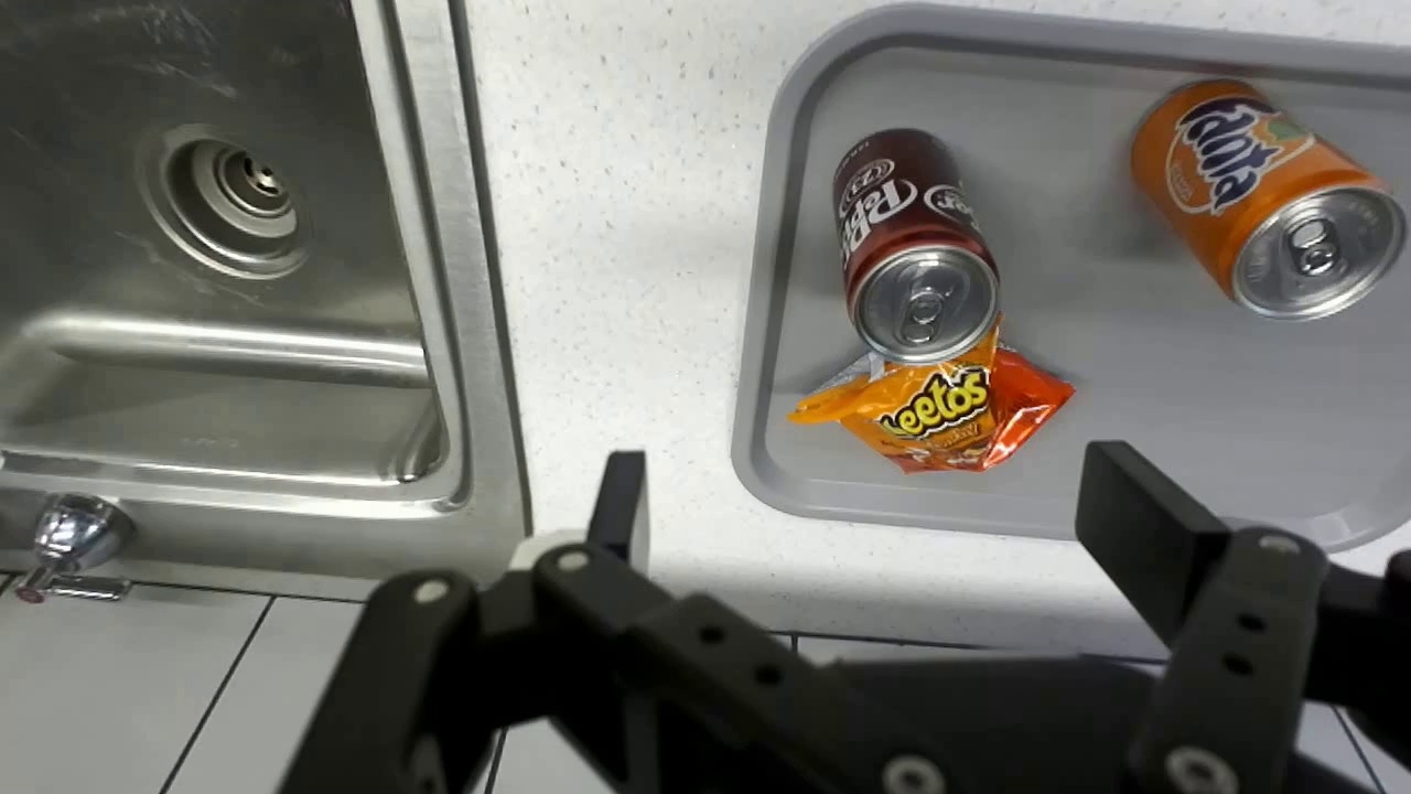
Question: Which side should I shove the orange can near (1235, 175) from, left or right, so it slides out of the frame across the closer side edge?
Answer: left

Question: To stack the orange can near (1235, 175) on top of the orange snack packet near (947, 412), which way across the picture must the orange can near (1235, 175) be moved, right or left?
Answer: left

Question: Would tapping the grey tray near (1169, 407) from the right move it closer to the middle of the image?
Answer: yes

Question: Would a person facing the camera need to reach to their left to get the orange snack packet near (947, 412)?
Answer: yes

